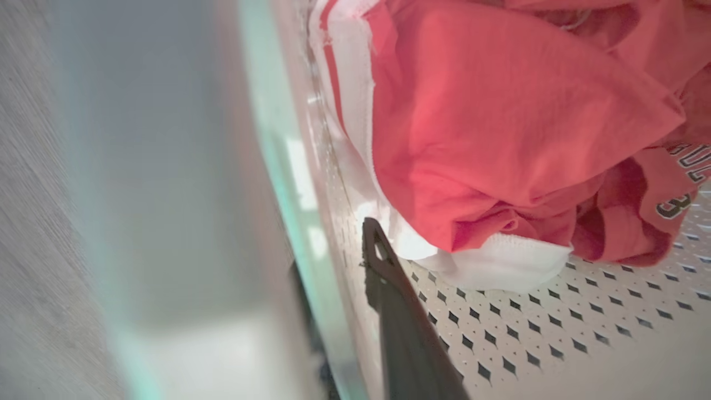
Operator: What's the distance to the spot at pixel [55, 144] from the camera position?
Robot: 25.0 centimetres
